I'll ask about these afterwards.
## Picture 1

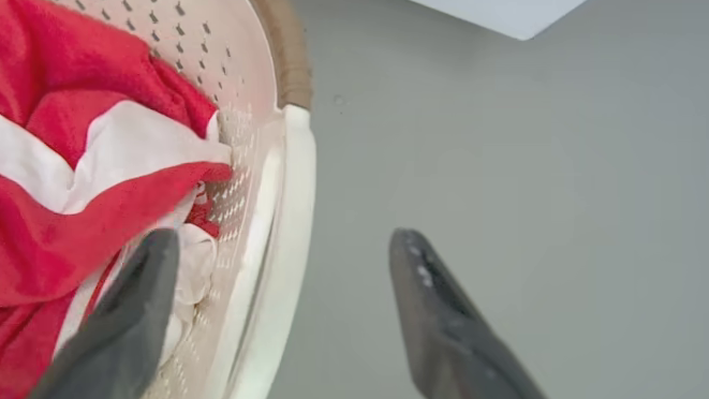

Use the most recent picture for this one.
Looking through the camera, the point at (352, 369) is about 12.9 inches away.
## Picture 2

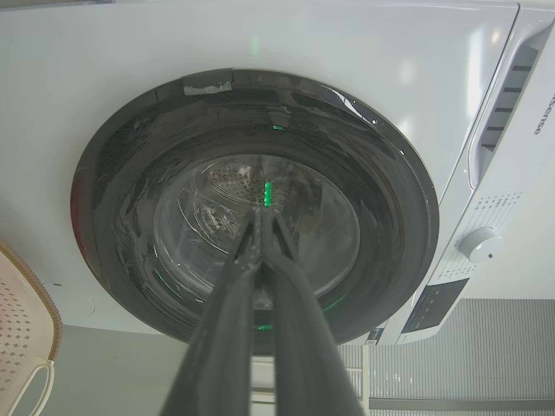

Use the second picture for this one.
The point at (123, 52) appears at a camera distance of 11.3 inches.
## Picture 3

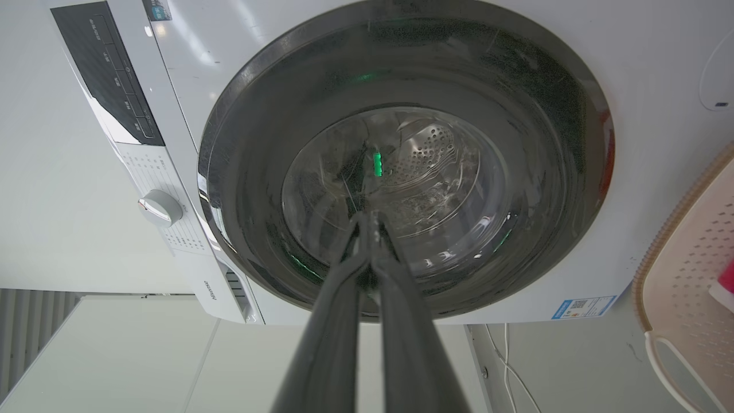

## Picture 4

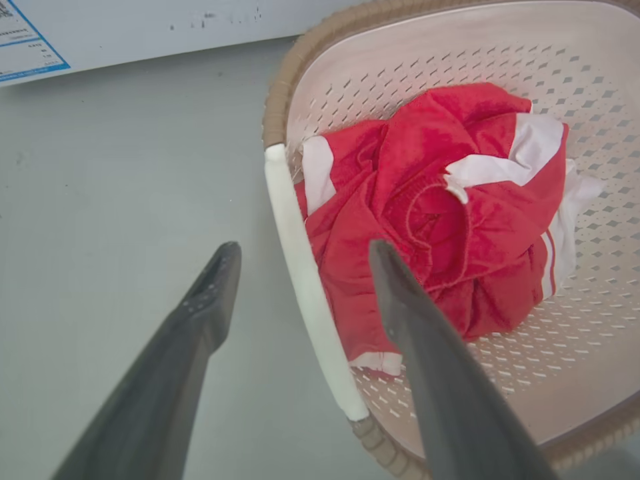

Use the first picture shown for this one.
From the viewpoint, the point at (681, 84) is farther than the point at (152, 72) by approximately 7.4 inches.
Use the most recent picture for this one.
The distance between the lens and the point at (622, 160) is 10.7 inches.
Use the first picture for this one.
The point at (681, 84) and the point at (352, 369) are 12.9 inches apart.
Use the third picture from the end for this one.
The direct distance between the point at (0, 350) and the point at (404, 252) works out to 25.8 inches.
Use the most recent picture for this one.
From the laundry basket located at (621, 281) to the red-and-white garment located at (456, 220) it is 6.3 inches.
